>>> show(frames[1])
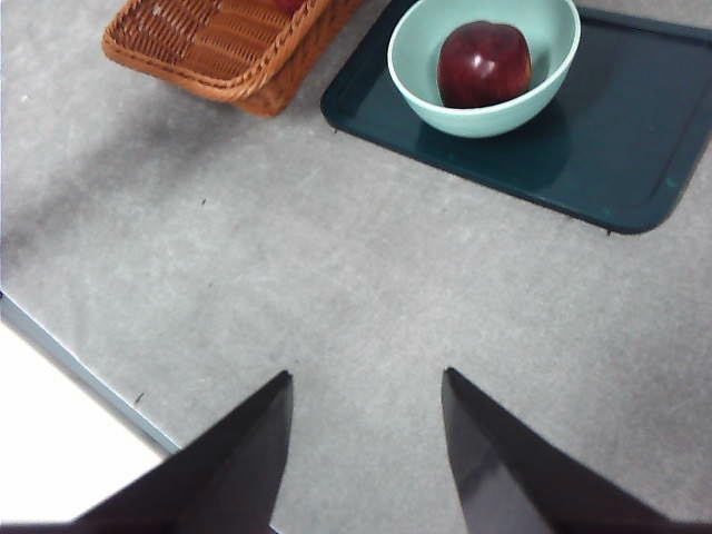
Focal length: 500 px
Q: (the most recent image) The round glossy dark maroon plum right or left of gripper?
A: right
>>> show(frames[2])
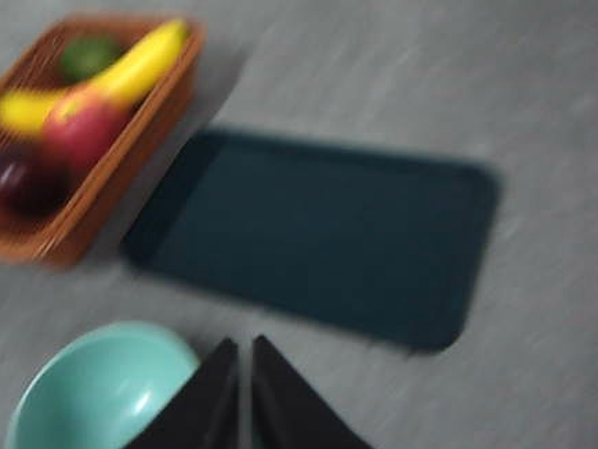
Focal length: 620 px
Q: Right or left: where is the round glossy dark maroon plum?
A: left
